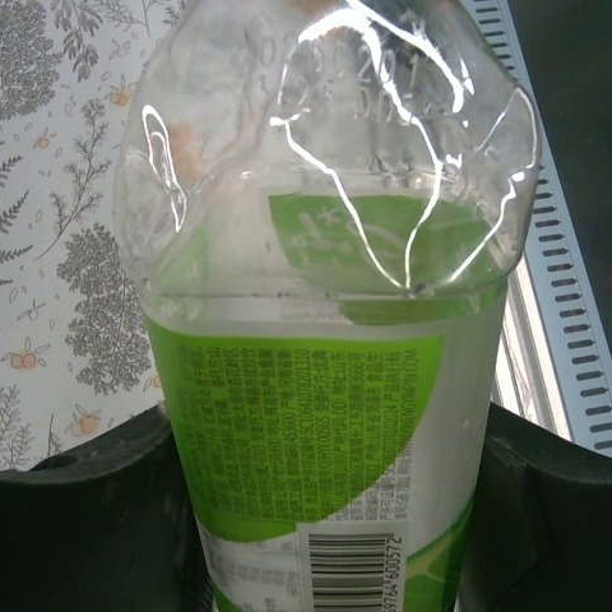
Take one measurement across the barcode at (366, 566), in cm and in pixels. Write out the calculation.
True span ≈ 1.5 cm
Edge pixels: (306, 566), (403, 566)
Apparent span = 403 − 306 = 97 px
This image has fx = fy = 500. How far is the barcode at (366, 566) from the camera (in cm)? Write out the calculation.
Distance = focal length × true span ÷ apparent span = 500 × 1.5 ÷ 97 = 7.7 cm
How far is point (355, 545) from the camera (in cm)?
7.4
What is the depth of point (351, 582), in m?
0.078
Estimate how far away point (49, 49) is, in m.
0.389
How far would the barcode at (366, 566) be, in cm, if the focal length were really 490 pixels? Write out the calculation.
Distance = focal length × true span ÷ apparent span = 490 × 1.5 ÷ 97 = 7.6 cm
